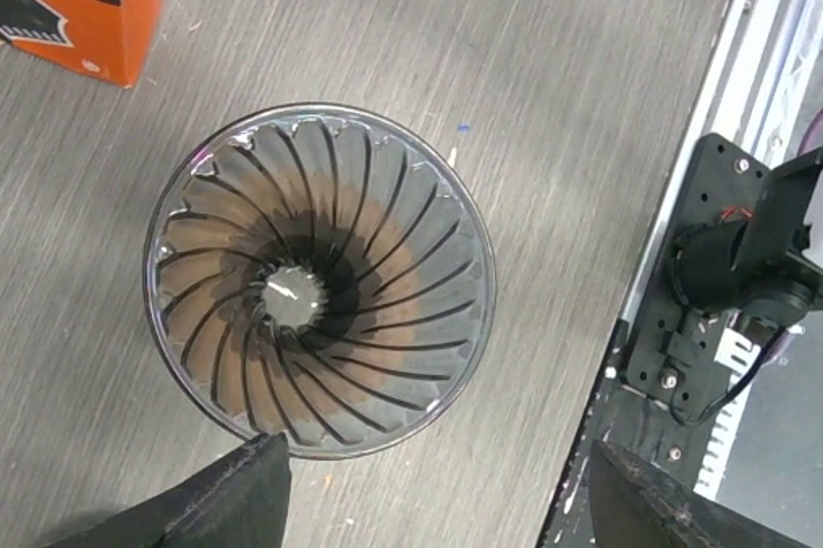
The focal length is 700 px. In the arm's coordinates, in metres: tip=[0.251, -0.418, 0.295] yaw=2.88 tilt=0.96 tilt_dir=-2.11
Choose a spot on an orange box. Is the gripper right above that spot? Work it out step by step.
Orange box: at (73, 15)
Where the gripper would land: (349, 426)
Offset right in the image ≈ -0.098 m
Offset up in the image ≈ 0.175 m
Image right, in the arm's axes = (cos(yaw), sin(yaw)) = (cos(2.88), sin(2.88)) = (-0.966, 0.259)
Image up, in the arm's axes = (-sin(yaw), cos(yaw)) = (-0.259, -0.966)
Move = offset right × image right + offset up × image up = -0.098 × (-0.966, 0.259) + 0.175 × (-0.259, -0.966) = (0.049, -0.194) m
Goal = tip + move = (0.251, -0.418) + (0.049, -0.194) = (0.300, -0.612) m
Distance to move = √(0.049² + (-0.194)²) = 0.200 m
Lined up (within 0.02 m)? 0.200 ≥ 0.02, so no
